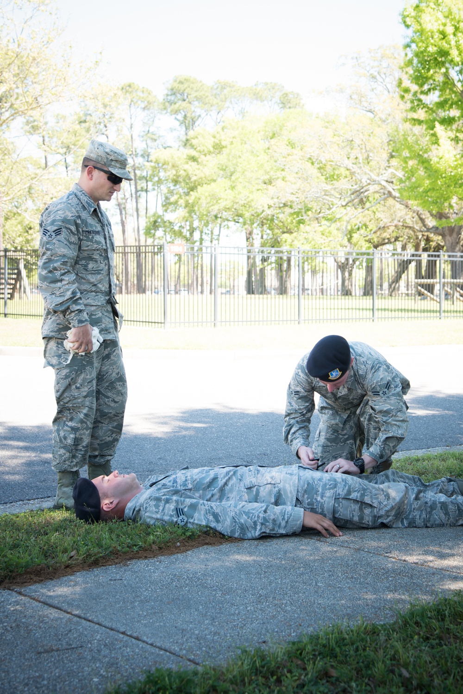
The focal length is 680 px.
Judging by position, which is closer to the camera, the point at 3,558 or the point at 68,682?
the point at 68,682

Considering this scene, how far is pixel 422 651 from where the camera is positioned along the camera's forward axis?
7.40 ft

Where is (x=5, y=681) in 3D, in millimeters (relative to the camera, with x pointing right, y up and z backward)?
(-721, -1066, -2158)

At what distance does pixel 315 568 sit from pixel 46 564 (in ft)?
4.14

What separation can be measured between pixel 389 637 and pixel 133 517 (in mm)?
1839

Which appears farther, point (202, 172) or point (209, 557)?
point (202, 172)

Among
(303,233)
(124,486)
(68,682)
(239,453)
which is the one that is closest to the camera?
(68,682)

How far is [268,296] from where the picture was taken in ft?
106

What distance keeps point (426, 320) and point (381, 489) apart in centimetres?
1945

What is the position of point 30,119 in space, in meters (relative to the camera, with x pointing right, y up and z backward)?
(-8.10, 9.15, -27.28)

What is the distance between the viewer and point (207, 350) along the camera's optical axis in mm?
13719

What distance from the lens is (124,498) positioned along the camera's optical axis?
3861 mm

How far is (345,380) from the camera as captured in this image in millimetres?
4113

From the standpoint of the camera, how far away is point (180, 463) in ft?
18.0

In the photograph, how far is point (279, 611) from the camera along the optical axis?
106 inches

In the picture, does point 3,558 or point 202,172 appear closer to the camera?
point 3,558

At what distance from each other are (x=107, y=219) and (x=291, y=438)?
6.39 ft

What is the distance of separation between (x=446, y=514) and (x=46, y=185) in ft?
78.5

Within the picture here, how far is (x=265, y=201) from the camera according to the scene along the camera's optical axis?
125 feet

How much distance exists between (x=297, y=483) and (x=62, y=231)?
209cm

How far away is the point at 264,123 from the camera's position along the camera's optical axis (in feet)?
158

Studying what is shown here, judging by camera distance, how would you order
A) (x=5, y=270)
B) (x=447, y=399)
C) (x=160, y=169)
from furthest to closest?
(x=160, y=169) → (x=5, y=270) → (x=447, y=399)

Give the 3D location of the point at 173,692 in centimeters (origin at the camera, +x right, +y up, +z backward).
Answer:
(-17, -103, -201)
